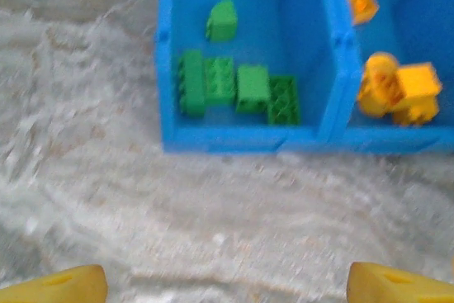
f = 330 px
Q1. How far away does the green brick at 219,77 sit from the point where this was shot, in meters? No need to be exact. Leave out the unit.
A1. 0.35

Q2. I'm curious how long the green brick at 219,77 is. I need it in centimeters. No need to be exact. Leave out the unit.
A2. 5

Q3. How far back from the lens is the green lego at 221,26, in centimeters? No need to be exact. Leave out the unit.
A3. 36

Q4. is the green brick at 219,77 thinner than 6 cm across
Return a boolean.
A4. true

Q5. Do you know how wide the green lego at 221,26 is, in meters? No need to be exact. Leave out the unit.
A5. 0.03

